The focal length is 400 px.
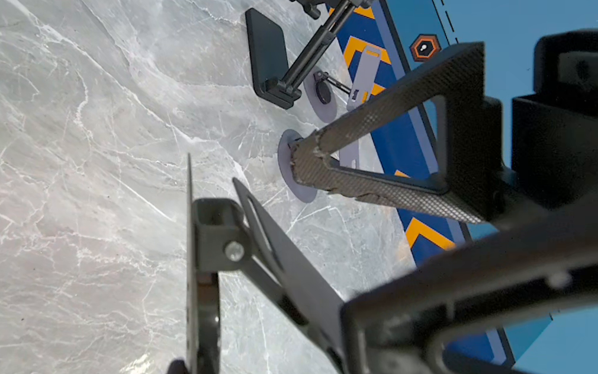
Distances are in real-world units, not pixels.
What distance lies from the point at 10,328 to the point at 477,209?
0.239 meters

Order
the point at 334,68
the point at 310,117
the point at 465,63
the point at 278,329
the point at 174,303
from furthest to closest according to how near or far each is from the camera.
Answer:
the point at 334,68 → the point at 310,117 → the point at 278,329 → the point at 174,303 → the point at 465,63

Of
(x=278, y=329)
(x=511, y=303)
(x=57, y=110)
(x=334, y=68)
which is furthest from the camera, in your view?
(x=334, y=68)

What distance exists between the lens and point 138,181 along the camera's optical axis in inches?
11.58

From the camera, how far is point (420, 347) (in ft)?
0.253

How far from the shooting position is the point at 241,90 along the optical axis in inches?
17.39

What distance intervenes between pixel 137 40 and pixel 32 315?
0.747ft

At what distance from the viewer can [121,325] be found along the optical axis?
0.258 m

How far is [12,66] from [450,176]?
259 mm

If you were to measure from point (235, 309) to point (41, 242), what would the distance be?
0.182m

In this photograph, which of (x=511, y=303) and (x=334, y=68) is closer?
(x=511, y=303)

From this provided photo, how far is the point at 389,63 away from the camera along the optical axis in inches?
29.84

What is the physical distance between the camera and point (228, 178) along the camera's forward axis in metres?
0.388

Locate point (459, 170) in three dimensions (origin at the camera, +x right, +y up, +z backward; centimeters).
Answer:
(5.9, 0.7, -17.7)

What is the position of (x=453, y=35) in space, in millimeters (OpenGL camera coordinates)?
(235, 230, -709)

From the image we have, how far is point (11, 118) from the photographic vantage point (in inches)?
8.54

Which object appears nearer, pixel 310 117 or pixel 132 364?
pixel 132 364

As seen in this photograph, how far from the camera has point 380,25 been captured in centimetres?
74.8

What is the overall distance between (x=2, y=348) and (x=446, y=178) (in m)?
0.235

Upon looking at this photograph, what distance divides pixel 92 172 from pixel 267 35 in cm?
31.4

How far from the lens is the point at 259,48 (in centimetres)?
48.0

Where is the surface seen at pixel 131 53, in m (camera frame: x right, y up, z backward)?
(-0.145, 0.109, -0.315)

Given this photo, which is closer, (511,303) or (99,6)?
(511,303)
